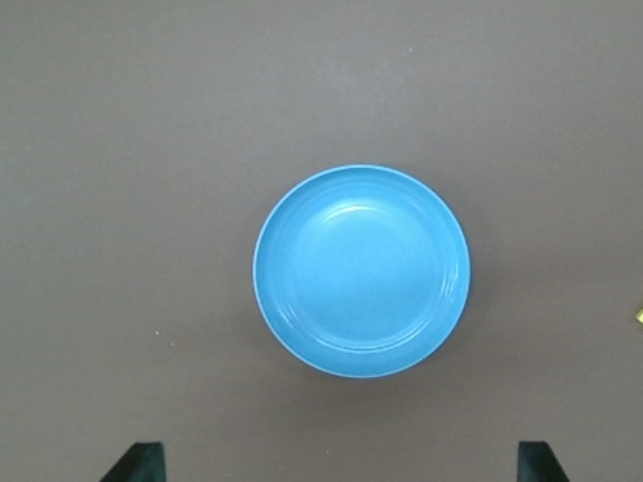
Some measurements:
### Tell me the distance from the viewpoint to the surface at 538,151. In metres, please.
0.541 m from the camera.

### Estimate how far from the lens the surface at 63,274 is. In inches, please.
The surface at 63,274 sits about 23.3 in away.

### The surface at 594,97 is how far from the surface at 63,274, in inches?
About 20.8 in.

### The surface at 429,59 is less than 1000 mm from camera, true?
Yes.

